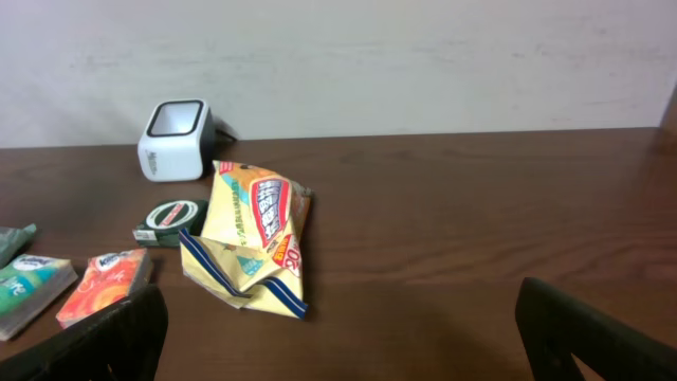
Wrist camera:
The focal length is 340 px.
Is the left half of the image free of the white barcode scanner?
No
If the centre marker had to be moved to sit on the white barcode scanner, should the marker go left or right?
Left
